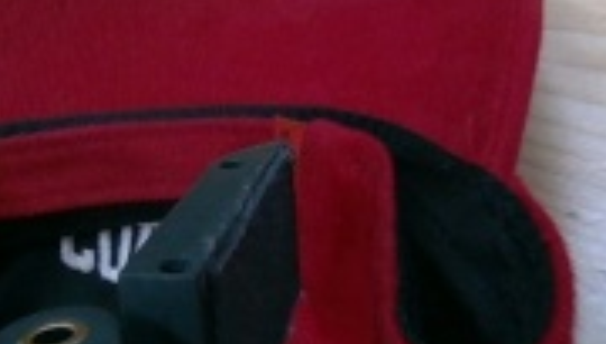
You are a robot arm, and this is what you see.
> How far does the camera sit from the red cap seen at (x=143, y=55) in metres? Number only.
0.221
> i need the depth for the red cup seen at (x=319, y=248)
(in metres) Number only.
Not in the image.
